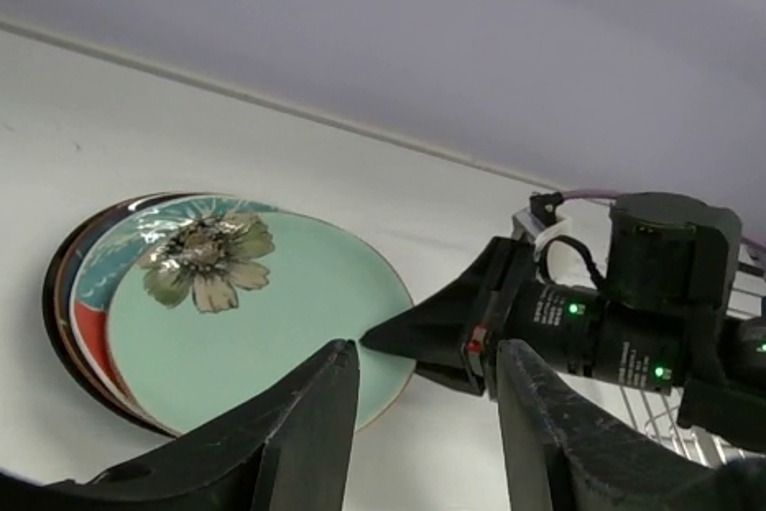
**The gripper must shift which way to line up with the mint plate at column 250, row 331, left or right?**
left

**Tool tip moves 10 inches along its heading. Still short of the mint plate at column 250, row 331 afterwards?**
no

